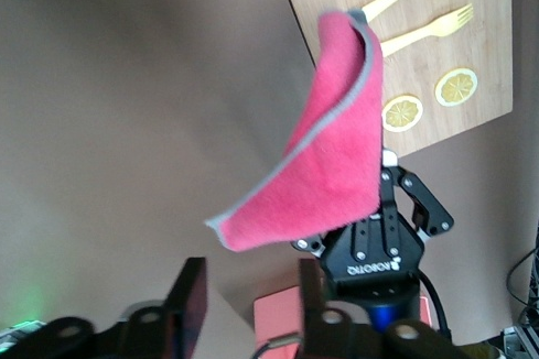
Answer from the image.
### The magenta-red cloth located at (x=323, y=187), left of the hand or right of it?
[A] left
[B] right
B

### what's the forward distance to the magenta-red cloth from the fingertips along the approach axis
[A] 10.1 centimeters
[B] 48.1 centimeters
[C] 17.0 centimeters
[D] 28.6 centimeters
A

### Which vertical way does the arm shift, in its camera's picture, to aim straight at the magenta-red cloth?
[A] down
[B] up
B

